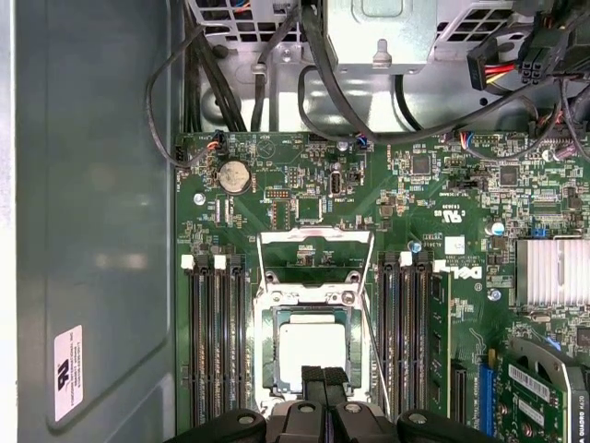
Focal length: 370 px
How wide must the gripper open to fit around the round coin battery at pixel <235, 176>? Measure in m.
Somewhere near 0.021 m.
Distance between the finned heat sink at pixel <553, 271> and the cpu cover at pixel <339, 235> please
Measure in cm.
It's about 13.8 cm.
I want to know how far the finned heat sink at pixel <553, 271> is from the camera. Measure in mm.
Its depth is about 229 mm.
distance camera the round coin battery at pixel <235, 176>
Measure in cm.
It's about 23.6 cm away.
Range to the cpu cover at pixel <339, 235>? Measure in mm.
Maybe 238 mm.
